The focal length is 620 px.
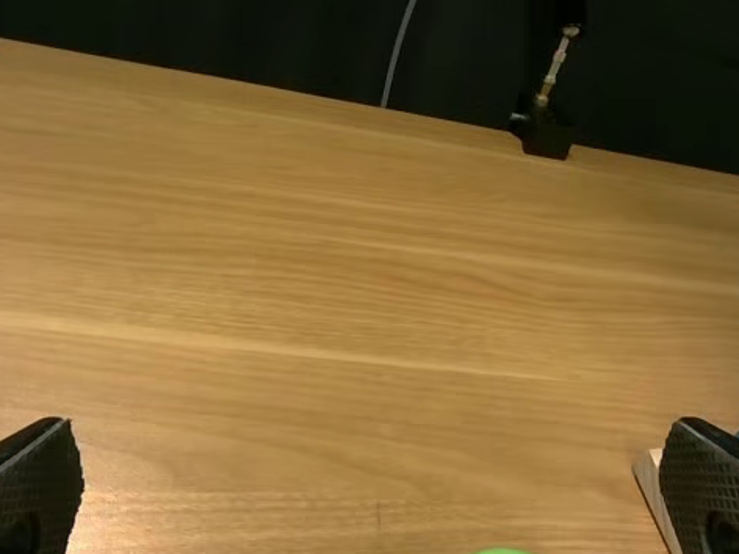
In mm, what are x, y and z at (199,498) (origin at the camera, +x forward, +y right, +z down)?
(242, -66, 86)

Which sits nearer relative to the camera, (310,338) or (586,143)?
(310,338)

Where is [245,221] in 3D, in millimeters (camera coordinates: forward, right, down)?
(397, -81, -36)

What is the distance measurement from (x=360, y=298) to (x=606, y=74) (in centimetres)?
50.2

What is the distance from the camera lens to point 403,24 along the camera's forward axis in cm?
63.1

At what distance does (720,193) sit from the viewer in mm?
637

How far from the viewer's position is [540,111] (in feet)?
1.996

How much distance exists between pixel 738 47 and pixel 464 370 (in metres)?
0.601

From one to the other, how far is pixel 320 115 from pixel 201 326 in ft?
0.991

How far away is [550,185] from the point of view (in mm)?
553

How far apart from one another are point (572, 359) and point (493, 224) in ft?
0.461

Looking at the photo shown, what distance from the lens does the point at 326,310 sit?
34.7cm

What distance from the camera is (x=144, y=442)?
0.838ft

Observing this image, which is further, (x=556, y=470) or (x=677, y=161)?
(x=677, y=161)

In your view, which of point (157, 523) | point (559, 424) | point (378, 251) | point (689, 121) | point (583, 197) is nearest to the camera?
point (157, 523)

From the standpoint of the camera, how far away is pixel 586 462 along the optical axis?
11.94 inches

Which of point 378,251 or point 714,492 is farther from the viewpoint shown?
point 378,251

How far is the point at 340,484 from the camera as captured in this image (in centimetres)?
26.2

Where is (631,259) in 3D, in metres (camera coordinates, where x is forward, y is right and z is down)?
(0.477, 0.203, -0.014)

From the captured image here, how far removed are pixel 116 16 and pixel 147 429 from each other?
515 millimetres

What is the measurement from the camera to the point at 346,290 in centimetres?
36.6

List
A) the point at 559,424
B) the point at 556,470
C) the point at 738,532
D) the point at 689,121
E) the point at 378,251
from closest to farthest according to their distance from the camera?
1. the point at 738,532
2. the point at 556,470
3. the point at 559,424
4. the point at 378,251
5. the point at 689,121
